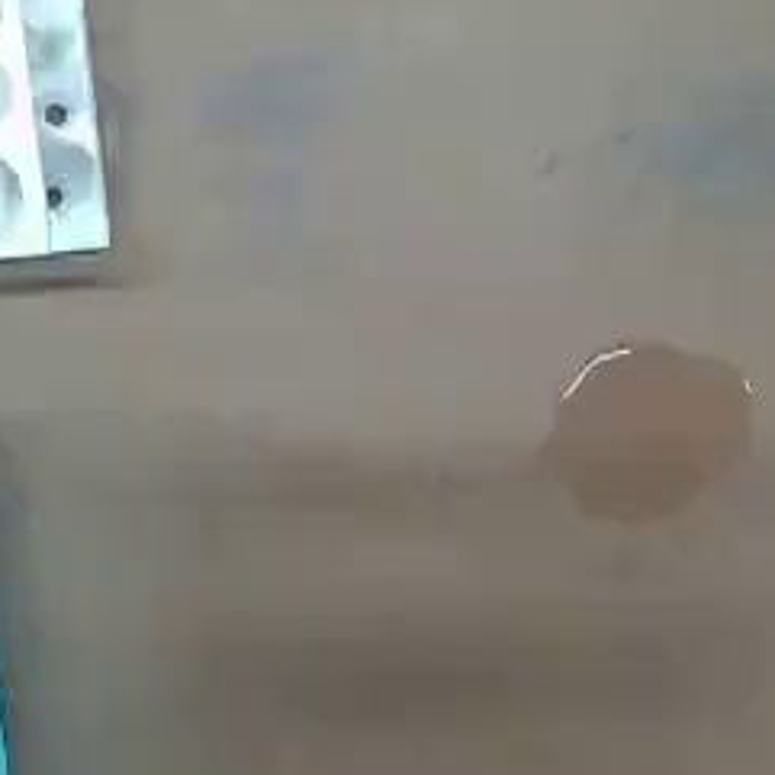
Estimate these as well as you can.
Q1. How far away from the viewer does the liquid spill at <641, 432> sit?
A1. About 56.3 cm

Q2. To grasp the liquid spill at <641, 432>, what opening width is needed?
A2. About 8.5 cm

